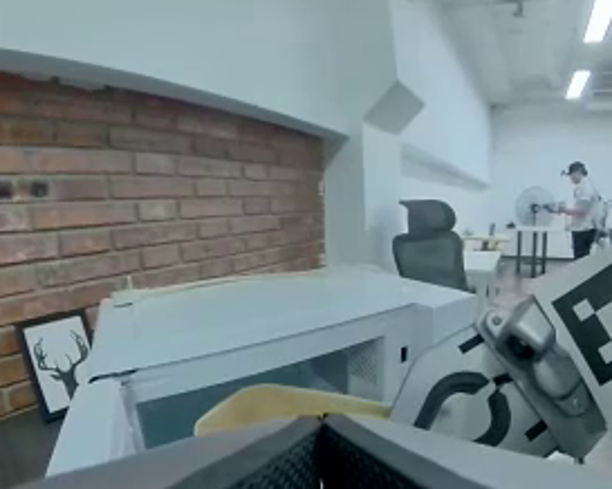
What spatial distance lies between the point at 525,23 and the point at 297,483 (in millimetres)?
4838

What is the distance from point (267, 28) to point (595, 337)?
1070mm

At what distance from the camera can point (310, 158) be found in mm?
1340

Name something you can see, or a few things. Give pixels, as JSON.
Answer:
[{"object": "container", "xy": [272, 407]}]

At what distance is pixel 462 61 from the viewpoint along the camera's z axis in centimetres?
400.8

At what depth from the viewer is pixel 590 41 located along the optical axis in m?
3.095

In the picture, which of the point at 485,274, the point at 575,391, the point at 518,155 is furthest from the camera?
the point at 518,155

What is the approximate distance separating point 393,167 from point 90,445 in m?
1.533

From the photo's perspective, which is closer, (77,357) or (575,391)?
(575,391)

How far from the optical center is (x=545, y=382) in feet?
0.485

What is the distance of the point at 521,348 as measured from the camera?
0.521ft

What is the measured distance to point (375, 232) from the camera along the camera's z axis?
4.507ft

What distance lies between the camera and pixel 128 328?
34.6cm

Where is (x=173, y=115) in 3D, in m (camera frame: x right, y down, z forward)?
(-0.348, -0.336, 0.826)

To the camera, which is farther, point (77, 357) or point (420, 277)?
point (420, 277)

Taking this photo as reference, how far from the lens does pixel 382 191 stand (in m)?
1.424

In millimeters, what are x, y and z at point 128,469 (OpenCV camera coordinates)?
(-44, 56, 70)

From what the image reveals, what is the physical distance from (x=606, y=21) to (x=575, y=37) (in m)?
0.580
